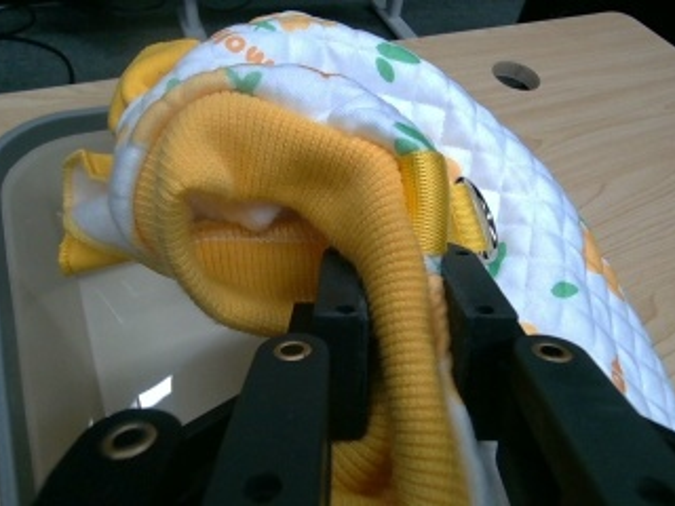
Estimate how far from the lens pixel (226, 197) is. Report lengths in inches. 3.5in
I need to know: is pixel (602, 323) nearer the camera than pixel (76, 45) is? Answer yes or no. yes
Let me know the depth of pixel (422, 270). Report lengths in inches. 3.3in
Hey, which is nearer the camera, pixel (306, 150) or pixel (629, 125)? pixel (306, 150)
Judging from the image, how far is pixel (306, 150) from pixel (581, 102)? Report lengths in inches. 17.4in
